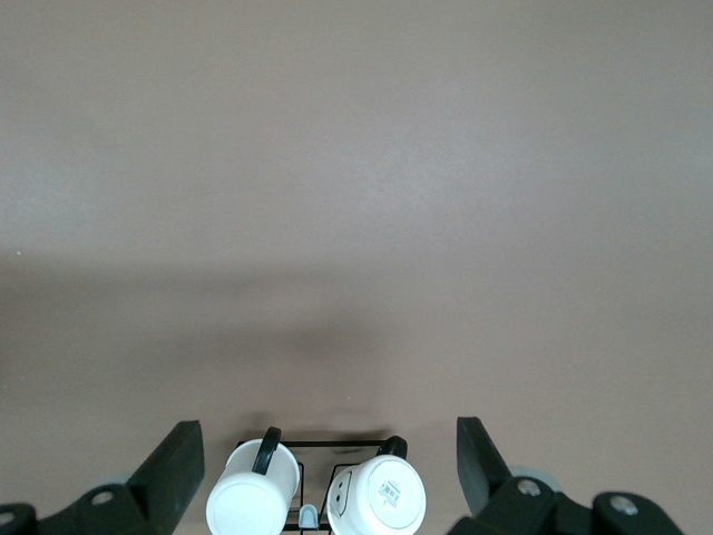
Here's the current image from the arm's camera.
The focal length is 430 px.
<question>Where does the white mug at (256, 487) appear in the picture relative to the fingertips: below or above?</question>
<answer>The white mug at (256, 487) appears below the fingertips in the picture.</answer>
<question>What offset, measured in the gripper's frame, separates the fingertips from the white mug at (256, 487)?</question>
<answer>Looks like 0.094 m left, 0.202 m down and 0.265 m forward.</answer>
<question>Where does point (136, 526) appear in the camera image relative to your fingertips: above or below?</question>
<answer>In the camera image, point (136, 526) is below the fingertips.</answer>
